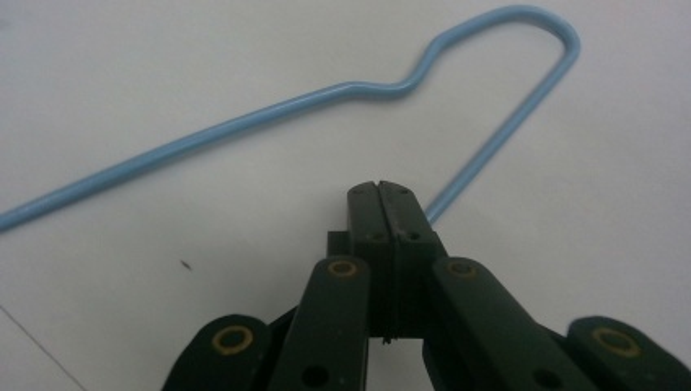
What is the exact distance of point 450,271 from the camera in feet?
0.22

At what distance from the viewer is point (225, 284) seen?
0.355ft

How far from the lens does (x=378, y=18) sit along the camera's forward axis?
0.13 m

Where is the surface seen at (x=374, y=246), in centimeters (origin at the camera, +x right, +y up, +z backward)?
(0.6, -1.1, -7.2)

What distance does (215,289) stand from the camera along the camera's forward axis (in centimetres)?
10.8

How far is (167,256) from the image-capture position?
109 mm

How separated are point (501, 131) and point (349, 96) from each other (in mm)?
55

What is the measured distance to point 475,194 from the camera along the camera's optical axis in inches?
4.67

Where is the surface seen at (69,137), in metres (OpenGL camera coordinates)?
(-0.091, 0.019, -0.116)

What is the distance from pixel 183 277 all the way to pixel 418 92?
0.326 feet

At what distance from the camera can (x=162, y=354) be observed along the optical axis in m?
0.10

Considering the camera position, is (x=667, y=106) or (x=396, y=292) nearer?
(x=396, y=292)

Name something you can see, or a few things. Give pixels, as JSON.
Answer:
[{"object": "wire", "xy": [326, 93]}]

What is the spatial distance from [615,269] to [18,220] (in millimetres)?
190

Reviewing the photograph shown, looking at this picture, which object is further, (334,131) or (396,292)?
(334,131)

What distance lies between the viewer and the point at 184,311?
106 mm

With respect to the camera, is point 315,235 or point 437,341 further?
point 315,235
